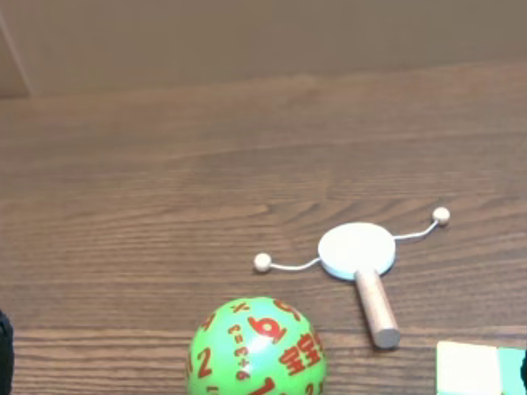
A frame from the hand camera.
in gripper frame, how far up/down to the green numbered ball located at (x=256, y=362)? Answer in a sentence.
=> The gripper's vertical error to the green numbered ball located at (x=256, y=362), expressed in its own frame, is 102 mm down.
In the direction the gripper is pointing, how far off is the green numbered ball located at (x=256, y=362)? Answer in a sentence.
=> The approach-axis offset between the TCP and the green numbered ball located at (x=256, y=362) is 86 mm.
